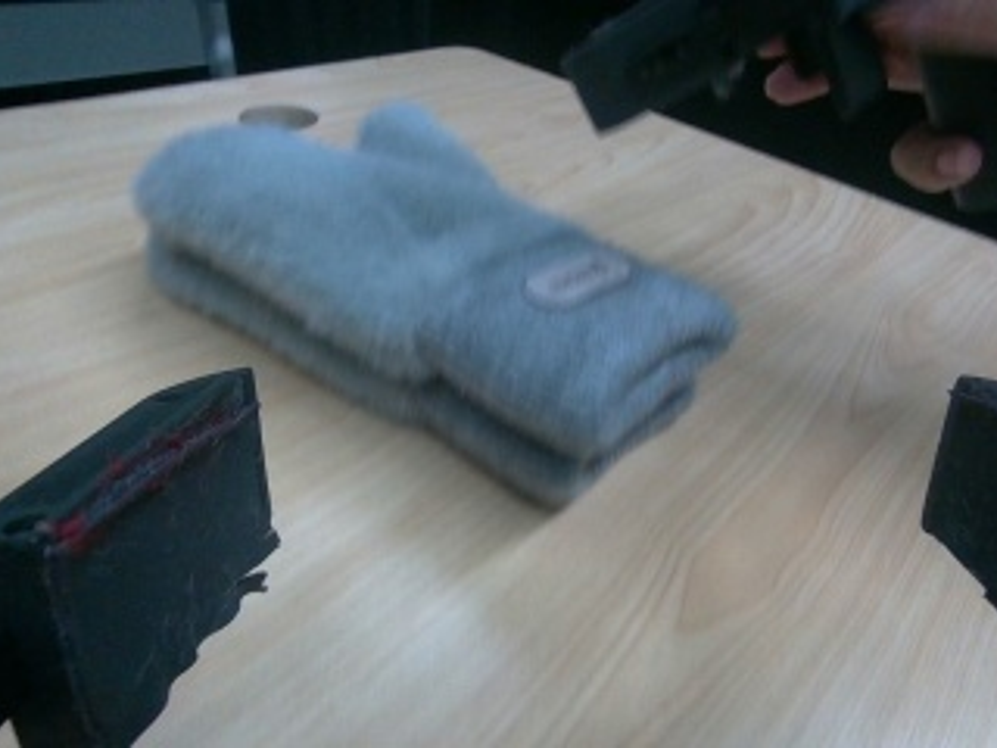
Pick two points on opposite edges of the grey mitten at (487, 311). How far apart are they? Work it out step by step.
True span: about 20.5 cm
Edge pixels: (184, 138), (671, 416)
Span in pixels = sqrt((671 - 184)^2 + (416 - 138)^2) = 561 px
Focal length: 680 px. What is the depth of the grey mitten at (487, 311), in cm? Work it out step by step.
Distance from the camera = focal length * true span / span in pixels = 680 * 20.5 / 561 = 24.8 cm
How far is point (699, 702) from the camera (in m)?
0.169
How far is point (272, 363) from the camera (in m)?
0.251
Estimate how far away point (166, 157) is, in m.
0.243
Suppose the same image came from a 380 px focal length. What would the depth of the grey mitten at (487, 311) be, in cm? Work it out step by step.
Distance from the camera = focal length * true span / span in pixels = 380 * 20.5 / 561 = 13.9 cm
